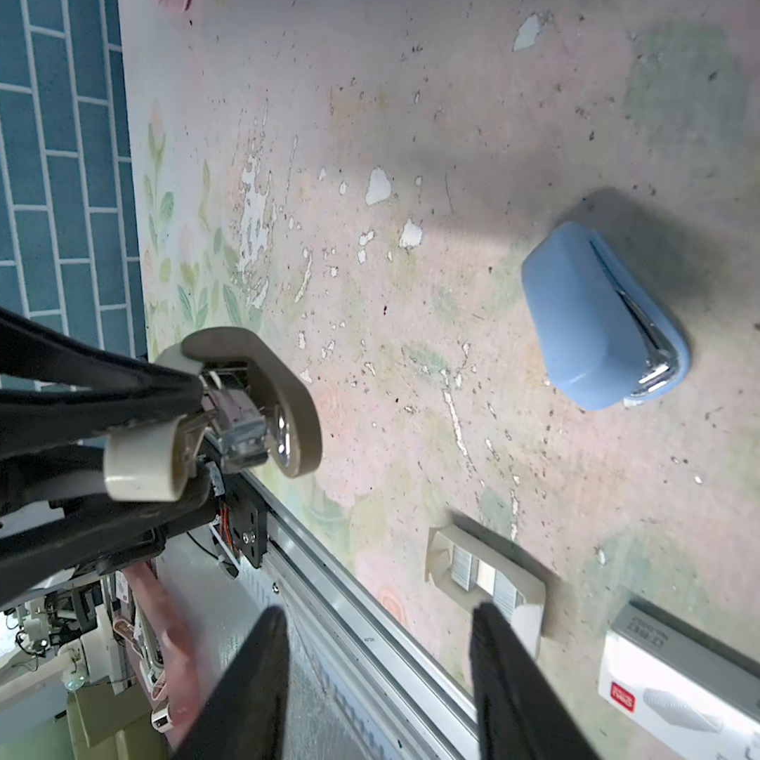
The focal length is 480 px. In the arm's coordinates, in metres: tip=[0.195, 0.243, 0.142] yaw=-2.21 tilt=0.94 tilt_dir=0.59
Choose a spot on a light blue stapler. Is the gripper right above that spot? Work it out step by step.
Light blue stapler: at (616, 351)
Where the gripper would land: (648, 460)
Gap right in the picture ≈ 0.004 m
Gap up in the picture ≈ 0.043 m
Picture right, in the arm's axes = (cos(yaw), sin(yaw)) = (cos(-2.21), sin(-2.21)) = (-0.597, -0.803)
Picture up, in the arm's axes = (-sin(yaw), cos(yaw)) = (0.803, -0.597)
Move = gap right × picture right + gap up × picture up = 0.004 × (-0.597, -0.803) + 0.043 × (0.803, -0.597) = (0.032, -0.029) m
New position = tip + move = (0.195, 0.243) + (0.032, -0.029) = (0.227, 0.214) m
Distance to move = √(0.032² + (-0.029)²) = 0.043 m
Lined up (within 0.02 m)? 0.043 ≥ 0.02, so no
